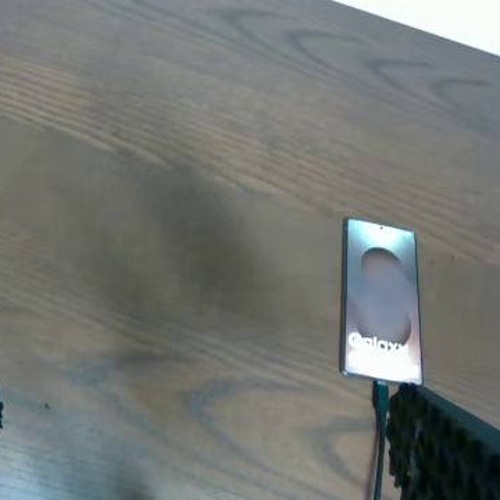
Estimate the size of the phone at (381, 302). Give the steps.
True size ≈ 15.8 cm
Opposite edges: (381, 225), (381, 379)
Size in the image = 379 − 225 = 154 px
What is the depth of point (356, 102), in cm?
54.7
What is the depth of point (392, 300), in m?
0.440
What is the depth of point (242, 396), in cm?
38.4
